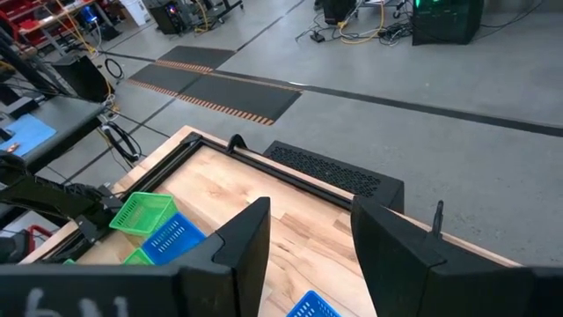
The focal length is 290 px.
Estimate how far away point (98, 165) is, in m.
2.797
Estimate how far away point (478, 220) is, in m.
1.412
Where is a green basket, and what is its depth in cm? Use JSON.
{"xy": [149, 208], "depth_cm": 81.6}
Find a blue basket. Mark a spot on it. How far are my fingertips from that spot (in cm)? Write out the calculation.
Where the fingertips would meet: at (311, 209), depth ~ 10.9 cm
Blue basket: at (179, 236), depth ~ 72.0 cm
Ahead = object depth - fingertip depth = 72.0 - 10.9 = 61.1 cm
Right of the fingertips ~ -27.6 cm
Down from the fingertips ~ 17.2 cm
Distance = sqrt(ahead**2 + right**2 + down**2) = sqrt(61.1**2 + (-27.6)**2 + 17.2**2) = 69.2 cm
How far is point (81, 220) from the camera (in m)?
0.842
